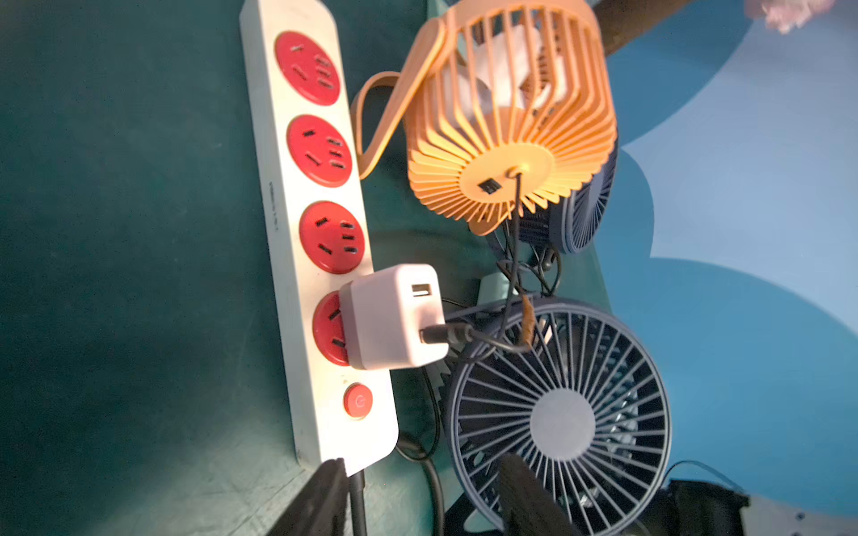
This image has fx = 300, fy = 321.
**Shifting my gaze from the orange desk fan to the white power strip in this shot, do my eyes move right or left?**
Left

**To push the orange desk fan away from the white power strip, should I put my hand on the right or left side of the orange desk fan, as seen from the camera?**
Left

